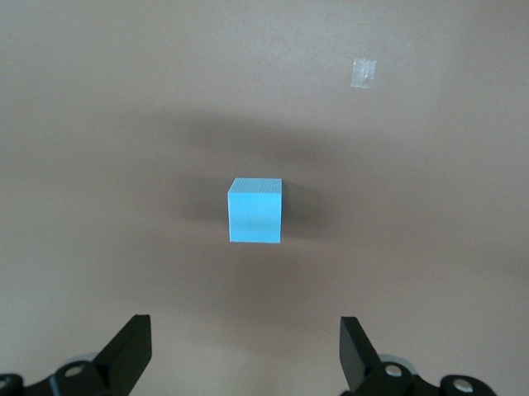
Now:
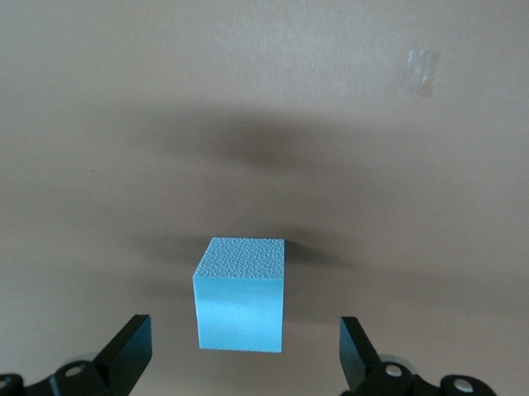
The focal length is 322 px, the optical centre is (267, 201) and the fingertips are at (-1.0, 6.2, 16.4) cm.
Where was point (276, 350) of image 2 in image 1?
[277, 241]
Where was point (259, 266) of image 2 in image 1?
[266, 189]
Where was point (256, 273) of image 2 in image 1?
[265, 191]
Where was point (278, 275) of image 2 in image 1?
[278, 192]
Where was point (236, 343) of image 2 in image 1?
[252, 236]
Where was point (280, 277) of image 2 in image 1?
[279, 193]
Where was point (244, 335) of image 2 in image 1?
[257, 229]
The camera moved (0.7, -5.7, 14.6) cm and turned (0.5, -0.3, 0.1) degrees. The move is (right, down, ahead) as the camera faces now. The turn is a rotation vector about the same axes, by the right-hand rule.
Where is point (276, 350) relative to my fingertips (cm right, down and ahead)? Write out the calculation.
In image 1: (277, 241)
Lens distortion: small
With the camera's turn undone = (277, 241) rotated by (-0.5, 0.3, -0.1) degrees = (279, 244)
Disparity in y = 244 - 350 = -106 px
Pixels from centre = 244 - 201 = 43 px
Depth = (focal length * move down - pixels from centre * move ahead) / disparity = (322 * (-5.7) - 43 * 14.6) / (-106) = (-1835.4 - 627.8) / (-106) = -2463.2 / (-106) = 23.2 cm
Right of the camera = (x - centre x) * depth / focal length = (276 - 267) * 23.2 / 322 = 0.6 cm
Down from the camera = (y - centre y) * depth / focal length = (350 - 201) * 23.2 / 322 = 10.7 cm
Offset = (right, down, depth) - fingertips = (0.6, 10.7, 23.2) - (-1.0, 6.2, 16.4) = (1.6, 4.5, 6.8) cm
Between the fingers? no
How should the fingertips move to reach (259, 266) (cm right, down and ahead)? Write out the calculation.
In image 1: (266, 189)
Lens distortion: small
With the camera's turn undone = (266, 189) rotated by (-0.5, 0.3, -0.1) degrees = (268, 192)
Disparity in y = 192 - 266 = -74 px
Pixels from centre = 192 - 201 = -9 px
Depth = (focal length * move down - pixels from centre * move ahead) / disparity = (322 * (-5.7) - (-9) * 14.6) / (-74) = (-1835.4 - (-131.4)) / (-74) = -1704 / (-74) = 23.0 cm
Right of the camera = (x - centre x) * depth / focal length = (259 - 267) * 23.0 / 322 = -0.6 cm
Down from the camera = (y - centre y) * depth / focal length = (266 - 201) * 23.0 / 322 = 4.6 cm
Offset = (right, down, depth) - fingertips = (-0.6, 4.6, 23.0) - (-1.0, 6.2, 16.4) = (0.4, -1.6, 6.6) cm
Between the fingers? no
